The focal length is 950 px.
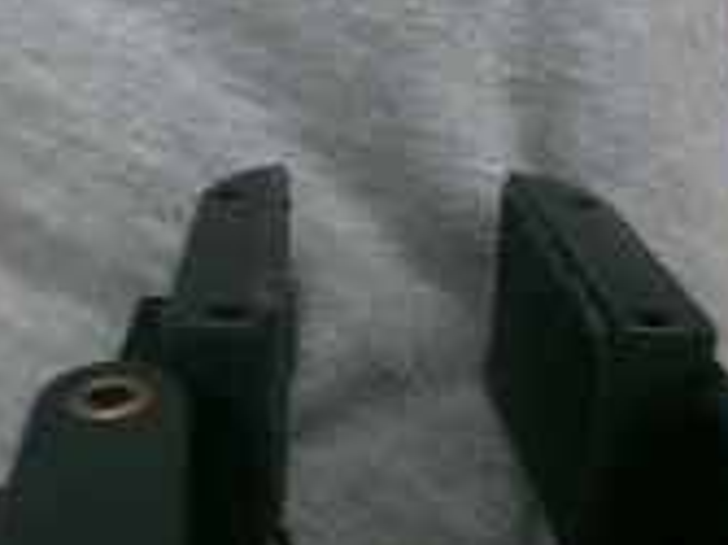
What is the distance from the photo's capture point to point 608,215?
94mm

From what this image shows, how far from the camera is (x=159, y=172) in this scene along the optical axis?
105 mm

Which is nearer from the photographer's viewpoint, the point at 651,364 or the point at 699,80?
the point at 651,364

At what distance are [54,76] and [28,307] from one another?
2.8 centimetres

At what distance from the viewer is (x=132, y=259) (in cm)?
10.1

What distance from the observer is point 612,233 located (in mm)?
90

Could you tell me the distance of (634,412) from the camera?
76 millimetres

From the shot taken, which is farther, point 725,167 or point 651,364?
point 725,167

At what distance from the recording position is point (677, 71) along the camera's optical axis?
12.7 centimetres

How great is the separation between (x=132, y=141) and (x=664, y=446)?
0.065 metres

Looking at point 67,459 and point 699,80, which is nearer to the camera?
point 67,459

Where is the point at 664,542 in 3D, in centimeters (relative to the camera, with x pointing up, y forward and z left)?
(-2.2, 8.0, -2.4)

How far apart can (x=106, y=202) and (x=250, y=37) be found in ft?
0.102

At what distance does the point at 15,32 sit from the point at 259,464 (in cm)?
6.6

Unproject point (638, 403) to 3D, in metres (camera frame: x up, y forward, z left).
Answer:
(-0.010, 0.076, -0.021)

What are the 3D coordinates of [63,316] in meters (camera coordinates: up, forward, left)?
(-0.005, 0.099, 0.032)

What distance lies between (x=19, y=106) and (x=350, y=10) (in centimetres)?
4.3

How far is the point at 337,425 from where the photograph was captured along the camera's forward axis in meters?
0.097

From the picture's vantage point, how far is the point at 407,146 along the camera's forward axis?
113mm

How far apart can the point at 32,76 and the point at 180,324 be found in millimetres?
50

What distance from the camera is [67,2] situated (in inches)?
4.57
